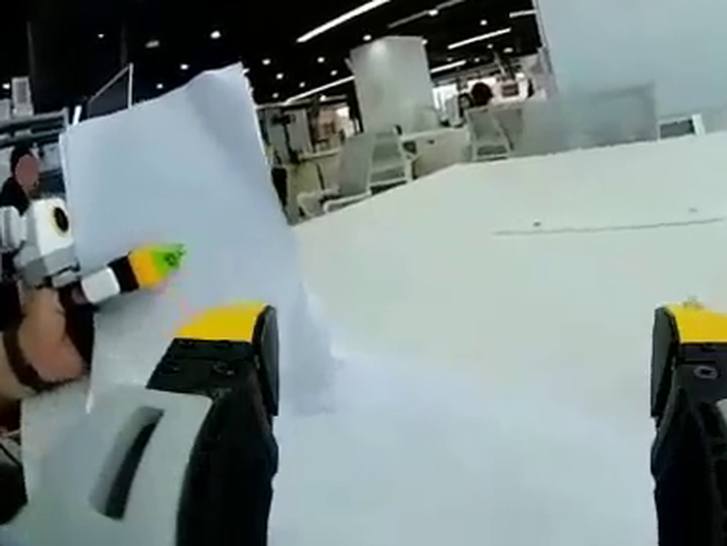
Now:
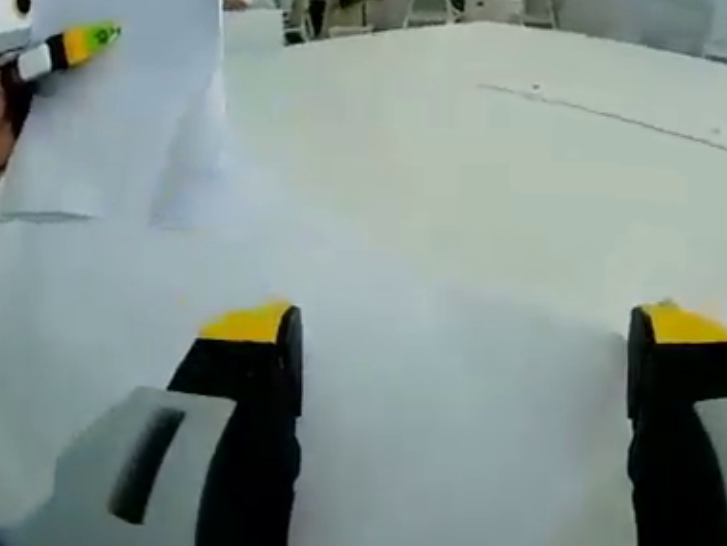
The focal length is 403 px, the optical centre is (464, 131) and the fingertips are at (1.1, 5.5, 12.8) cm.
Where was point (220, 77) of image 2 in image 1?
[302, 281]
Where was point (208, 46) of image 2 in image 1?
[281, 254]
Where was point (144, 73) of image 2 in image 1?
[222, 283]
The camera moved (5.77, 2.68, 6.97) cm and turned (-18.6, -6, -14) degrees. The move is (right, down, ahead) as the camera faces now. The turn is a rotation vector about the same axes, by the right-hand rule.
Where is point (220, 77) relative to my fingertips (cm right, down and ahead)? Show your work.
Same point in image 1: (302, 281)
Lens distortion: too large to triangulate
Estimated depth ≈ 23.1 cm
Right of the camera ≈ -16.3 cm
Down from the camera ≈ -3.6 cm
Offset = (right, down, depth) − fingertips = (-16.3, -3.6, 23.1) − (1.1, 5.5, 12.8) = (-17.4, -9.1, 10.3) cm
Between the fingers? no
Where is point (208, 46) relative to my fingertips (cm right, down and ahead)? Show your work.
Same point in image 1: (281, 254)
Lens distortion: too large to triangulate
Estimated depth ≈ 23.4 cm
Right of the camera ≈ -17.7 cm
Down from the camera ≈ -5.9 cm
Offset = (right, down, depth) − fingertips = (-17.7, -5.9, 23.4) − (1.1, 5.5, 12.8) = (-18.8, -11.4, 10.6) cm
Between the fingers? no
